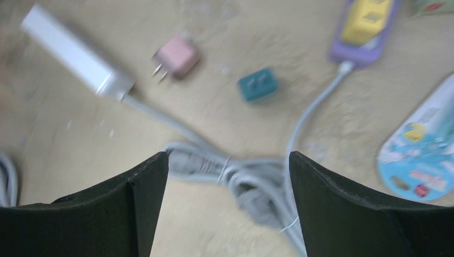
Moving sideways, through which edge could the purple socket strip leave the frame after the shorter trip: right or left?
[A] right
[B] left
[A] right
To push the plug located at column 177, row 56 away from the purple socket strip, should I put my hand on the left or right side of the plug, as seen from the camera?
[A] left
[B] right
[B] right
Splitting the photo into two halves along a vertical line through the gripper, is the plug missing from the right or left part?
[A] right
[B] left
[A] right
